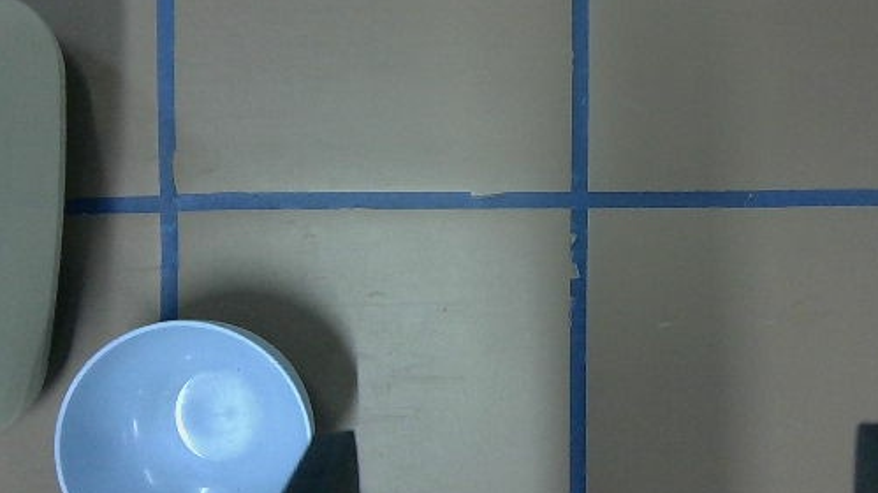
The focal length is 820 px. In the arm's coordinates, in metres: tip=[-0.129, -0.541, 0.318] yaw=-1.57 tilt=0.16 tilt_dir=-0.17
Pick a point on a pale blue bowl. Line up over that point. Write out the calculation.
Pale blue bowl: pixel (183, 423)
Spot straight below the gripper: (550, 275)
Offset right in the image: about -0.214 m
Offset up in the image: about -0.082 m
Image right, in the arm's axes = (cos(yaw), sin(yaw)) = (cos(-1.57), sin(-1.57)) = (0.001, -1.000)
Image up, in the arm's axes = (-sin(yaw), cos(yaw)) = (1.000, 0.001)
Move = offset right * image right + offset up * image up = -0.214 * (0.001, -1.000) + (-0.082) * (1.000, 0.001) = (-0.082, 0.214) m
New position = tip + move = (-0.129, -0.541) + (-0.082, 0.214) = (-0.211, -0.327) m
Distance to move = sqrt((-0.082)^2 + 0.214^2) = 0.229 m
Already lined up (within 0.02 m)? 0.229 >= 0.02, so no
